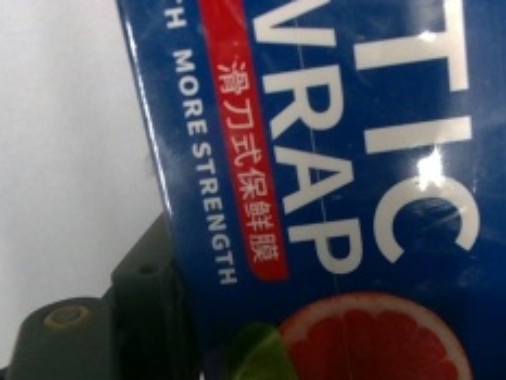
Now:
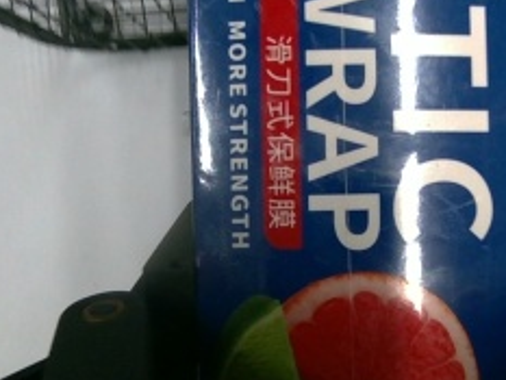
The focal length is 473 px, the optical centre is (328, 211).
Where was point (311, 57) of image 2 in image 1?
moved
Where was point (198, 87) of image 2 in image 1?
moved
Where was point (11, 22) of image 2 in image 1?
out of view
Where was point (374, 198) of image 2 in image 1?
moved
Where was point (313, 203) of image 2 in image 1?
moved
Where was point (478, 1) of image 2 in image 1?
moved
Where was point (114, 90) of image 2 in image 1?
out of view
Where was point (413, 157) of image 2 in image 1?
moved
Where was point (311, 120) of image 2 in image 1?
moved
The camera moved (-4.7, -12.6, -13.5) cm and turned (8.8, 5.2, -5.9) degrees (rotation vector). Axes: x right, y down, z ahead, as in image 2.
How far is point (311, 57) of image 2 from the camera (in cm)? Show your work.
Match in image 1: it moved, so can't triangulate
Estimated depth ≈ 7.2 cm
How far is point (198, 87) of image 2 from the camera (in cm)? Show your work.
Match in image 1: it moved, so can't triangulate
Estimated depth ≈ 7.2 cm
